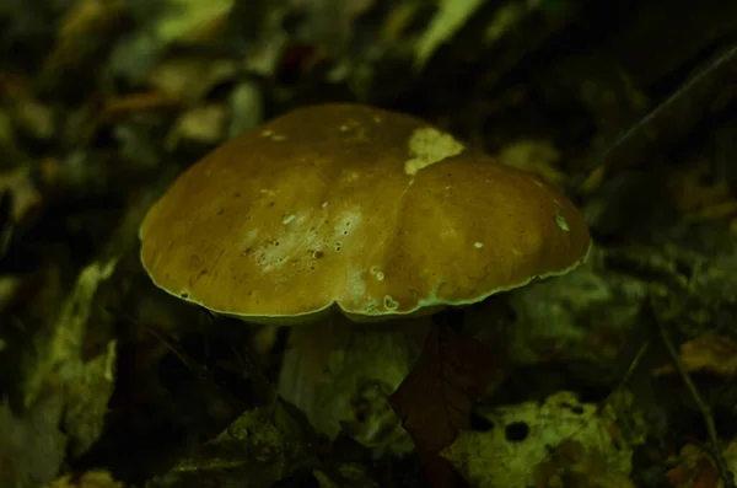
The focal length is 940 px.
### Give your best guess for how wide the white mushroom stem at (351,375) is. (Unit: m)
0.045

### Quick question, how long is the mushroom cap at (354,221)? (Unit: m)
0.128

